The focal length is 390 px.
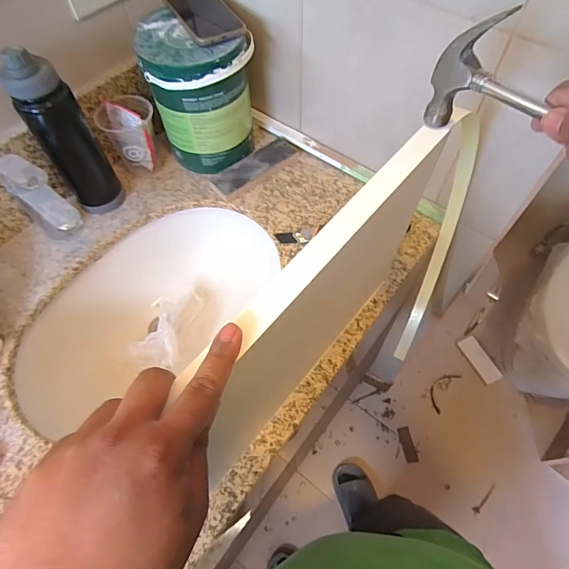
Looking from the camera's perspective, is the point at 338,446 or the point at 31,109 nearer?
the point at 31,109

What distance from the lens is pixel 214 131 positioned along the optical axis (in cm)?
67.9

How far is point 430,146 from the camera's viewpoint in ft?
1.15

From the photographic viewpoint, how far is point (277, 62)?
2.294 feet

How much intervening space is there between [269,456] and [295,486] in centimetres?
87.3

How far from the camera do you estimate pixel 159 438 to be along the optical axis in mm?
199

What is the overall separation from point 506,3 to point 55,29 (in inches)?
23.99

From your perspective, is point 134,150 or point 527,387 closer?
point 134,150

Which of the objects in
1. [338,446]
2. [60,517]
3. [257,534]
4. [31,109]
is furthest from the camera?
[338,446]

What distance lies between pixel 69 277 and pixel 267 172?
39.1 centimetres

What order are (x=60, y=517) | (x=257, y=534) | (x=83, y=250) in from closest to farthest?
(x=60, y=517)
(x=83, y=250)
(x=257, y=534)

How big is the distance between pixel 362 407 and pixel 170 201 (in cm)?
100.6

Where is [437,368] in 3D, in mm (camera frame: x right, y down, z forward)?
(565, 311, 1429)

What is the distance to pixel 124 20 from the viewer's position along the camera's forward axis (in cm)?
65.7

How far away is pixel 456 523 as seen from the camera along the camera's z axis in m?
1.21

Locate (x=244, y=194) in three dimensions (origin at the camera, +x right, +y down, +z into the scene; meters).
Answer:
(-0.073, -0.168, 0.726)

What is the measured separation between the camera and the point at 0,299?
0.63m

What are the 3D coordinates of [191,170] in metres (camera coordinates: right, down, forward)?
(-0.181, -0.221, 0.758)

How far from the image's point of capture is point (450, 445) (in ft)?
4.32

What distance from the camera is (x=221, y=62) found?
0.59m

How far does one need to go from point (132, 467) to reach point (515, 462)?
1468 millimetres

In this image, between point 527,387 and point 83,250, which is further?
point 527,387

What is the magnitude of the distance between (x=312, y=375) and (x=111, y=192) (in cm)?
47.8
